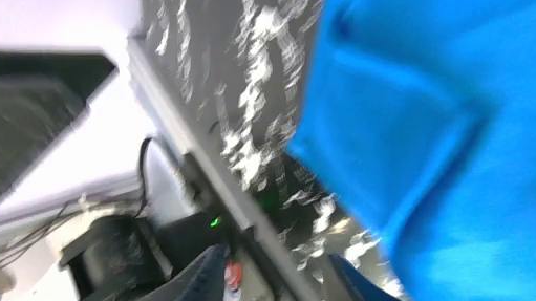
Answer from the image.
Question: what sideways move puts the gripper in line with the blue napkin @ (x=453, y=126)?
A. left: 0.07 m
B. right: 0.07 m
Answer: B. right: 0.07 m

Question: How far to go forward till I'm level with the blue napkin @ (x=453, y=126)?
A. 0.05 m
B. 0.03 m
C. 0.12 m
D. 0.08 m
Answer: A. 0.05 m

